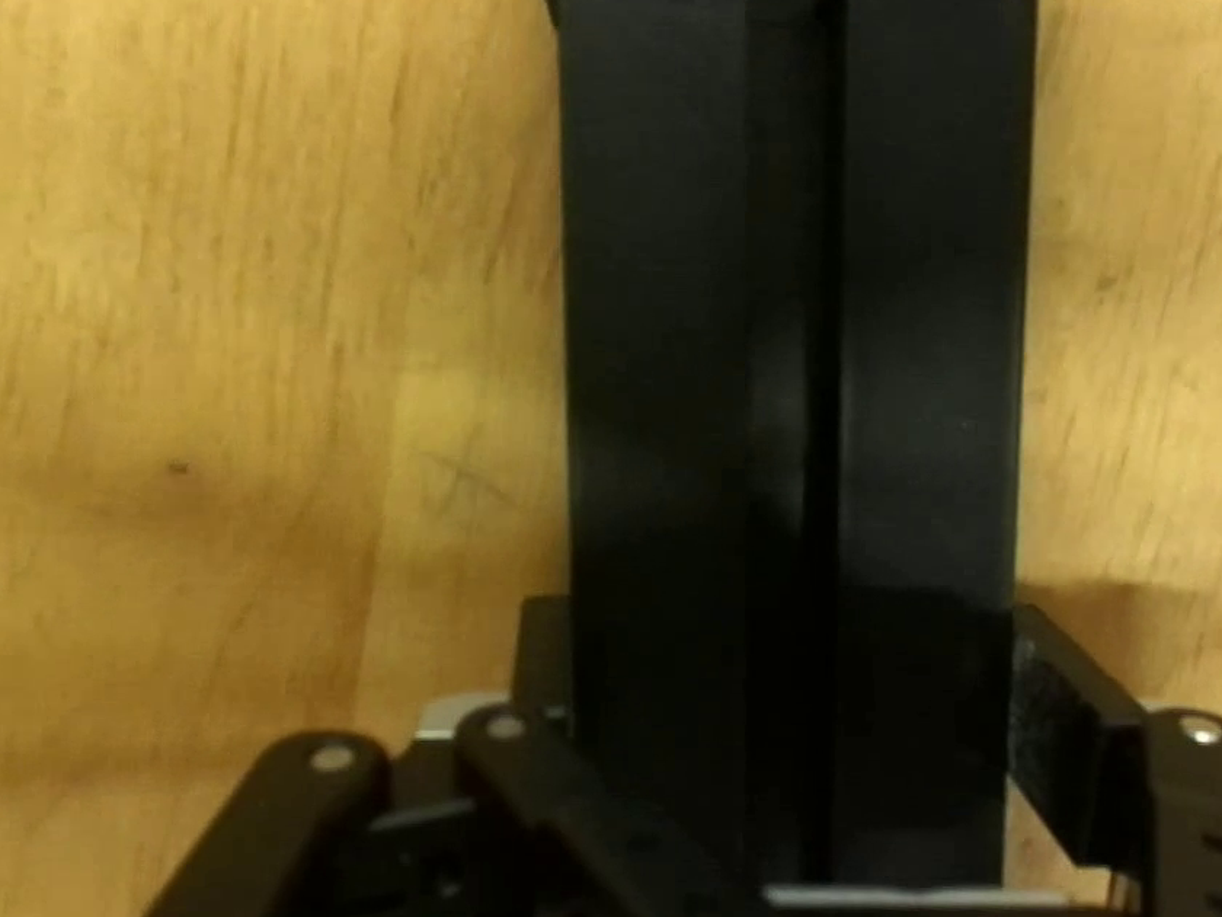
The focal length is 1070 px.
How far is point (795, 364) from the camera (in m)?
0.15
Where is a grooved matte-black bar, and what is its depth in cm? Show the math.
Pixel: (940, 35)
Opposite edges: (840, 429), (1017, 436)
Span in the image = √((1017 - 840)² + (436 - 429)²) = 177 px
Real span ≈ 2.3 cm
Distance = focal length × real span / span in the image = 1070 × 2.3 / 177 = 13.9 cm
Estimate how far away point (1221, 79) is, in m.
0.15
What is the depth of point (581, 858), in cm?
9.3
